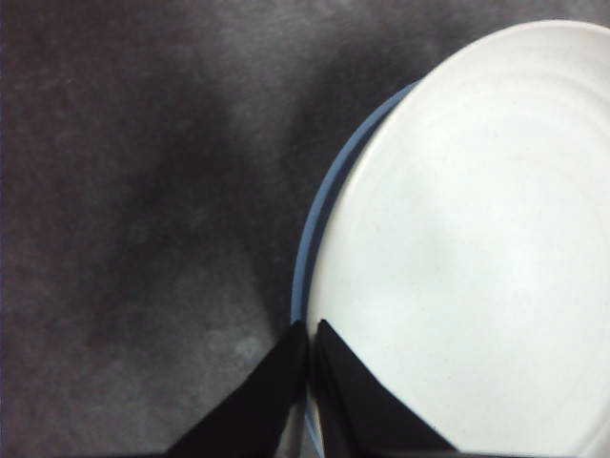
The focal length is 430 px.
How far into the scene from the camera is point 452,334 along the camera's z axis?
155mm

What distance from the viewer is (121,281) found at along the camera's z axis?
0.496ft

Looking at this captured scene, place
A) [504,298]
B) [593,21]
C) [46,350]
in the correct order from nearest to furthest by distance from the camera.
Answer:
[46,350] < [504,298] < [593,21]

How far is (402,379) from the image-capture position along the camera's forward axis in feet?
0.480

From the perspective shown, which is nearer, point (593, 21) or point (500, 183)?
point (500, 183)

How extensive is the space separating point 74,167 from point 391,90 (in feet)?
0.426

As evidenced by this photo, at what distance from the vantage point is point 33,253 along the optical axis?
14.3cm

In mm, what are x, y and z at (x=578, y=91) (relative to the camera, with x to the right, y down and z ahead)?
(100, -52, 163)

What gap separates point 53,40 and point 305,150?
96 millimetres

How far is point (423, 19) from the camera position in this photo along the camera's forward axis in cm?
19.8

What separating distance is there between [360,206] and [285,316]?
0.201 feet

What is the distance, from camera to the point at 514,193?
160mm

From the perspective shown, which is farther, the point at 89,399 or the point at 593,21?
the point at 593,21

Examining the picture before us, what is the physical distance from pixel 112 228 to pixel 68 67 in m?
0.058

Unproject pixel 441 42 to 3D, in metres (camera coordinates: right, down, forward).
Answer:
(0.060, -0.086, 0.200)

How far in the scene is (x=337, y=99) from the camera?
0.182 m

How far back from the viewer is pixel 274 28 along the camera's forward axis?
0.176m
